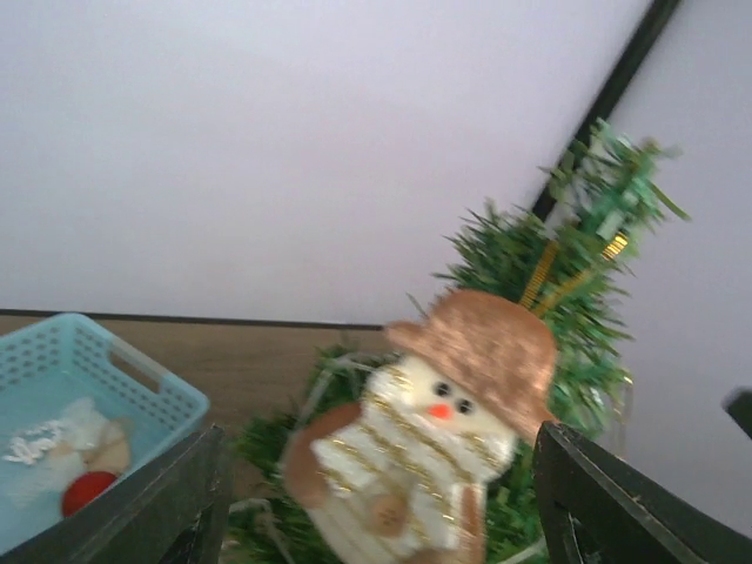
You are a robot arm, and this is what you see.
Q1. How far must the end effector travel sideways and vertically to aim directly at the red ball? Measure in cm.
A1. Left: 27 cm and down: 27 cm.

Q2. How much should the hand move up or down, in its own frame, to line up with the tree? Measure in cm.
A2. Up: 1 cm.

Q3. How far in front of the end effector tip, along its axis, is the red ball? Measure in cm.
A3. 23 cm.

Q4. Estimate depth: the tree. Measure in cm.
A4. 16 cm.

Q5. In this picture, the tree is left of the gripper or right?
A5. Right.

